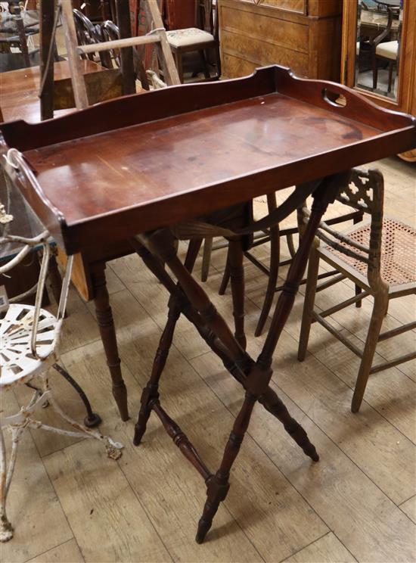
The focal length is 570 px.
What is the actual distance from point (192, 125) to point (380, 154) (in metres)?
0.48

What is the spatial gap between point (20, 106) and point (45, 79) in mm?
978

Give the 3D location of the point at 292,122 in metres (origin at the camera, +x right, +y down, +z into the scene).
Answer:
(0.21, -0.39, 1.42)

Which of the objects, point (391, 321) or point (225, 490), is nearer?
point (225, 490)

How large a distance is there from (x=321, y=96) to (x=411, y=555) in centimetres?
119

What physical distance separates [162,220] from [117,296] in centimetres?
153

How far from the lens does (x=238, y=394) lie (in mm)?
1986

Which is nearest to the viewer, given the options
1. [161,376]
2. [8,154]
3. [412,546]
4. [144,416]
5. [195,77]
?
[8,154]

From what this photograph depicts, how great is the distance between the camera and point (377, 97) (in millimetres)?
3336

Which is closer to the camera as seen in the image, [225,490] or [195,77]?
[225,490]

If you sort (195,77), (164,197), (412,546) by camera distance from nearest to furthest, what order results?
(164,197) < (412,546) < (195,77)

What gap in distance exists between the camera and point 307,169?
1.17 meters

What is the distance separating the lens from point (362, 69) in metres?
3.35

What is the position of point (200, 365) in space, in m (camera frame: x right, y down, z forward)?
(-0.03, 0.31, 2.12)

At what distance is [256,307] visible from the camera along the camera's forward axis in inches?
93.7

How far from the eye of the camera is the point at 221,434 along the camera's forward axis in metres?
1.84

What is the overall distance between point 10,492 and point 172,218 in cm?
111

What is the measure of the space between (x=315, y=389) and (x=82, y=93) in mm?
1283

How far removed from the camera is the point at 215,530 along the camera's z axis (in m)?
1.56

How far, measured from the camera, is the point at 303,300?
2402mm

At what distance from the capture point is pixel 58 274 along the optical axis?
2361 millimetres

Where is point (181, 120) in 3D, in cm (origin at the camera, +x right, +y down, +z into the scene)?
(-7, -42, 148)
